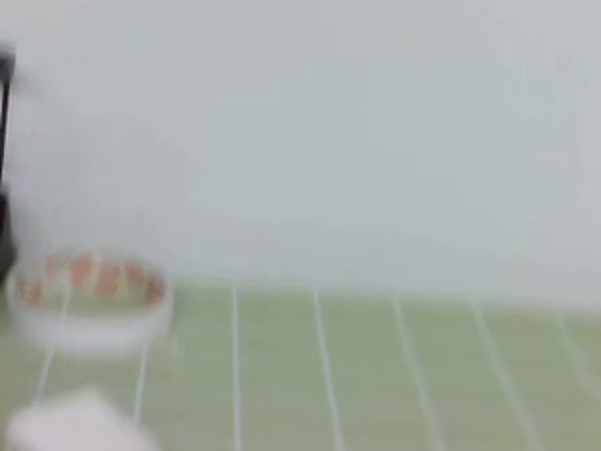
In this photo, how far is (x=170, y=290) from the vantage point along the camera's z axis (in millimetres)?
648

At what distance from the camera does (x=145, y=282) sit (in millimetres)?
668

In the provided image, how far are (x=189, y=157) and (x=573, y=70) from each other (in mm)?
229

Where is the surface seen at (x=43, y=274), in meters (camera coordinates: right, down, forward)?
(-0.146, 0.028, 0.662)

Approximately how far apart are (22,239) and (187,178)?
4.26 inches

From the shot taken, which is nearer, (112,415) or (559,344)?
(112,415)

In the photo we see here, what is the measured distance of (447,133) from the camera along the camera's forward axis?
2.262 feet

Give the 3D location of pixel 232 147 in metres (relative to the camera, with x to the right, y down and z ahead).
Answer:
(-0.040, -0.046, 0.687)

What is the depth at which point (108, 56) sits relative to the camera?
66.2cm

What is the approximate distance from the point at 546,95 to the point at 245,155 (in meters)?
0.18

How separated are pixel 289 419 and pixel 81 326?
0.391 ft

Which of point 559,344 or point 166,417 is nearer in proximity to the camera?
point 166,417

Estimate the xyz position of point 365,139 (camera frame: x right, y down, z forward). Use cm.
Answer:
(3.8, -5.1, 68.9)

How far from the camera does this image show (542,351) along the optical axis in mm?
675

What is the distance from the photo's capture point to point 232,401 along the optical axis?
1.903 feet

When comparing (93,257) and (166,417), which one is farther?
(93,257)

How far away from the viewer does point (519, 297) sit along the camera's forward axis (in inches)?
28.90

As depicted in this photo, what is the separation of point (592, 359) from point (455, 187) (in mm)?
126

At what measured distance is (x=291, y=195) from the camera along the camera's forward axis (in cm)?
70.0

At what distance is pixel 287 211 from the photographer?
704 mm
